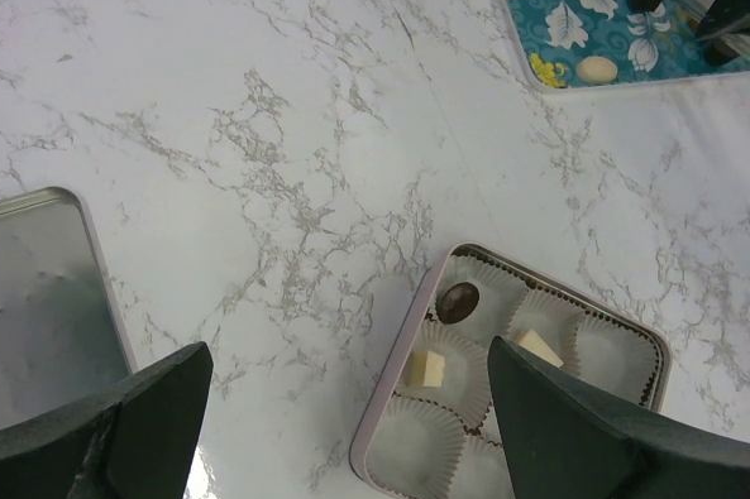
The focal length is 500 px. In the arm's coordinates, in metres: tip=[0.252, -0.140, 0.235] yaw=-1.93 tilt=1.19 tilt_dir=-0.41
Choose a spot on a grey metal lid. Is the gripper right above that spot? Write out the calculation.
Grey metal lid: at (17, 316)
Spot straight below the gripper: (310, 410)
Error right in the picture: about -0.210 m
Error up in the picture: about 0.061 m
Picture right, in the arm's axes = (cos(yaw), sin(yaw)) = (cos(-1.93), sin(-1.93)) = (-0.352, -0.936)
Picture up, in the arm's axes = (-sin(yaw), cos(yaw)) = (0.936, -0.352)
Move = error right * picture right + error up * picture up = -0.210 * (-0.352, -0.936) + 0.061 * (0.936, -0.352) = (0.131, 0.175) m
Goal = tip + move = (0.252, -0.140) + (0.131, 0.175) = (0.383, 0.035) m
Distance to move = sqrt(0.131^2 + 0.175^2) = 0.219 m
Lined up (within 0.02 m)? 0.219 >= 0.02, so no
